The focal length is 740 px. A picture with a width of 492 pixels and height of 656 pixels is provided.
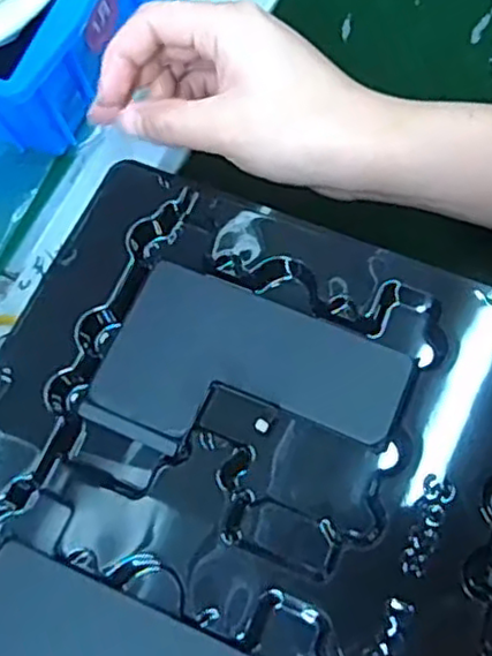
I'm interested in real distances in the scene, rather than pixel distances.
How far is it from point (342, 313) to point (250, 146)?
7.8cm

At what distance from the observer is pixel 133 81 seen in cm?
29.2

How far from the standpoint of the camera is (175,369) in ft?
0.824

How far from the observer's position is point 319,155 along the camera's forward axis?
0.274m

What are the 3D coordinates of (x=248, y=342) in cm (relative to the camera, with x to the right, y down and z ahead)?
(0.2, 0.4, 25.1)

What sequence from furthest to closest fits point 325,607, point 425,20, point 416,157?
point 425,20 > point 416,157 > point 325,607

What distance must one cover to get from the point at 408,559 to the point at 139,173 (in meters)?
0.158

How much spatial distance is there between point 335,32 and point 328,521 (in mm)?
235

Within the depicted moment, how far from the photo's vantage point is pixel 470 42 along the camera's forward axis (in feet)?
1.108

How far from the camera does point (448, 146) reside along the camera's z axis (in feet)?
0.871

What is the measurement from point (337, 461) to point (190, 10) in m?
0.175

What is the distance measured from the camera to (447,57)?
0.336 meters

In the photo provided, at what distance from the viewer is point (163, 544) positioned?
0.775 feet

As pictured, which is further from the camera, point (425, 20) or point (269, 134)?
point (425, 20)

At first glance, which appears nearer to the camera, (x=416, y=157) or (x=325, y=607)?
(x=325, y=607)

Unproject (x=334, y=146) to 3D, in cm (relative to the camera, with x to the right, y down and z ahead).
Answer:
(3.4, -6.9, 27.2)

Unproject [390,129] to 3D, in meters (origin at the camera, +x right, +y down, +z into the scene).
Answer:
(0.055, -0.075, 0.267)

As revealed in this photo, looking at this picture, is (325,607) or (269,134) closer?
(325,607)

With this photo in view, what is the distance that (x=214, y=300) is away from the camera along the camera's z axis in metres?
0.256

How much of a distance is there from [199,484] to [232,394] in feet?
0.096

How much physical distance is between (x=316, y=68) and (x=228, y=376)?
12.1 cm

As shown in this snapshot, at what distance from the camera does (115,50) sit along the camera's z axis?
0.285m

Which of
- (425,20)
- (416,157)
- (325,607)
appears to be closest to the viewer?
(325,607)
